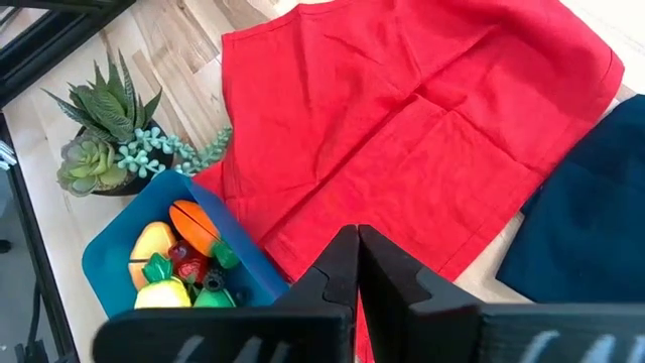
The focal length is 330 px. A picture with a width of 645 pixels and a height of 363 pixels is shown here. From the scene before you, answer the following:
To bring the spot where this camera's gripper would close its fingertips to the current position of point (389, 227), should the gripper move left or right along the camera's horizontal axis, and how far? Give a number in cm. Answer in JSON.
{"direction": "right", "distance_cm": 4.6}

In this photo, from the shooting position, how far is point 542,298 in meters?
0.262

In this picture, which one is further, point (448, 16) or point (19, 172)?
point (19, 172)

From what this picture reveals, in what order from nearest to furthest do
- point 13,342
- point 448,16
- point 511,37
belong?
point 511,37 → point 448,16 → point 13,342

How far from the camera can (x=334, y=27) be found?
37.8 cm

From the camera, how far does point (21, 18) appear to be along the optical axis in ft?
1.717

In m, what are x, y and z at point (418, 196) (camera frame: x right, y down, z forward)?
(0.084, 0.013, 0.306)

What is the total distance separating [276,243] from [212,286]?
0.070 meters

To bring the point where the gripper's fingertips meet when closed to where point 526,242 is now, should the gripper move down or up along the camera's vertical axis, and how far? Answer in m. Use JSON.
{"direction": "down", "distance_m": 0.032}

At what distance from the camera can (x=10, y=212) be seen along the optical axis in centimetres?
42.7

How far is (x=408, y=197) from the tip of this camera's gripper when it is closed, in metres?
0.209

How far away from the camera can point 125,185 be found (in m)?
0.327

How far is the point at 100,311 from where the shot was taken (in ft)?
1.176

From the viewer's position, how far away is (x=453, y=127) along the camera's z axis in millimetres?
310

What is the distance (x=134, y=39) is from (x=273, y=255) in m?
0.379

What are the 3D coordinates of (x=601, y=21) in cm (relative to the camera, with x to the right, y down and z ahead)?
(26.0, -15.3, 31.1)

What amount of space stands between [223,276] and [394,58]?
0.912 feet

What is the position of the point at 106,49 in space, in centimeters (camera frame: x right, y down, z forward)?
(-32.2, -19.0, 46.8)

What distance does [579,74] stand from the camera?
28.6 centimetres

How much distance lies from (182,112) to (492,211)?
0.363 m

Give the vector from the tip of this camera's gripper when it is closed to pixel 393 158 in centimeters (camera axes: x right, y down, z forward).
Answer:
(5.2, -4.1, 20.7)

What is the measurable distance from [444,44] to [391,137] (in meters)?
0.114

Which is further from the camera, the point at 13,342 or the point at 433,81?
the point at 13,342

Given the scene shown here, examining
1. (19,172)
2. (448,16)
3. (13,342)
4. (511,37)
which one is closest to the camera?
(511,37)

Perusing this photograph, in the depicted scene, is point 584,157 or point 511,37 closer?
point 584,157

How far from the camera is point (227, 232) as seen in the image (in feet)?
0.935

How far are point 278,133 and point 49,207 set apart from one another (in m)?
0.320
